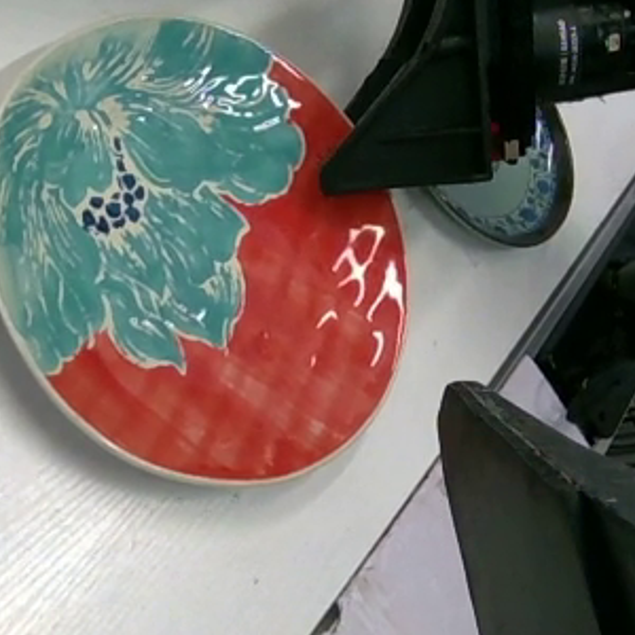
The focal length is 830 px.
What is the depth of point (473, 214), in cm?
49.5
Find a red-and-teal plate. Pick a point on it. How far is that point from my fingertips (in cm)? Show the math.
Where the fingertips would meet: pixel (208, 398), depth ≈ 14.9 cm
Red-and-teal plate: pixel (204, 307), depth ≈ 37.1 cm
Forward = object depth - fingertip depth = 37.1 - 14.9 = 22.2 cm
Right of the fingertips ≈ -1.0 cm
Down from the fingertips ≈ -1.5 cm
Straight-line distance = √(forward² + right² + down²) = √(22.2² + (-1.0)² + (-1.5)²) = 22.3 cm
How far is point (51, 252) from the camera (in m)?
0.333
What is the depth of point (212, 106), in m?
0.399
